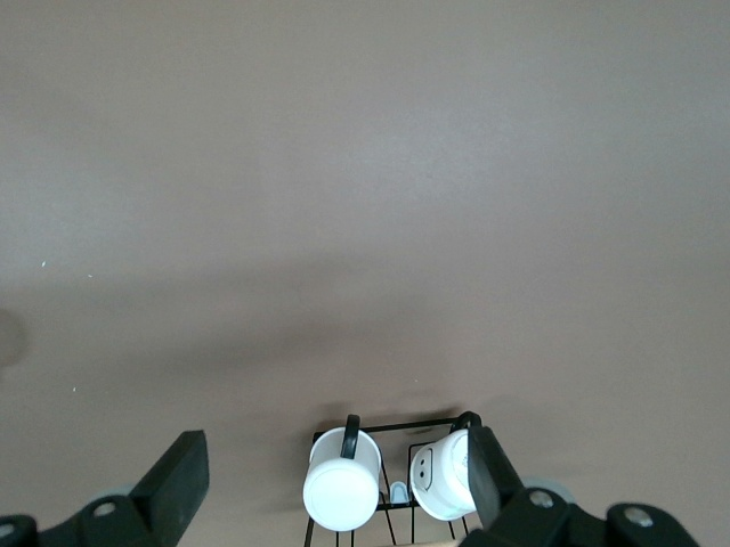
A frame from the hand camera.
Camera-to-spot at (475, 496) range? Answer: 13.9 centimeters.
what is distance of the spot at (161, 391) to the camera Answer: 63.4 centimeters.
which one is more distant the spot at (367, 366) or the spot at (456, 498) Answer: The spot at (367, 366).
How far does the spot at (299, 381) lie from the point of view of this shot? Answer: 63.0 centimeters.
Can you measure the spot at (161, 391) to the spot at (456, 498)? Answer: 43.1 centimeters.
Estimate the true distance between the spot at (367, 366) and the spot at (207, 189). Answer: 32.6 centimeters.
